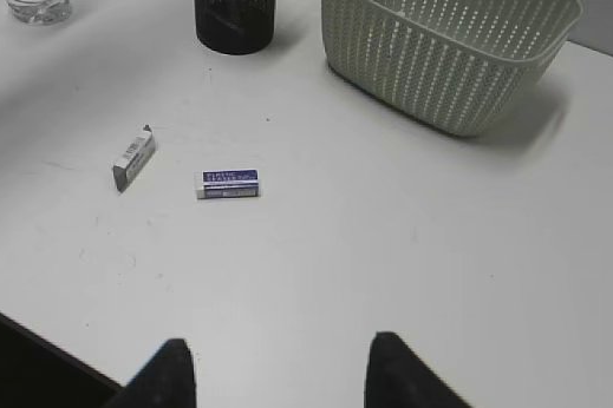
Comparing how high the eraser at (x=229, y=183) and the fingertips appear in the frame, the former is higher.
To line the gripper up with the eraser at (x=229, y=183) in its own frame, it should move 1.4 in to the left and 2.1 in down.
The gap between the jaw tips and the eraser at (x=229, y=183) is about 13.1 in.
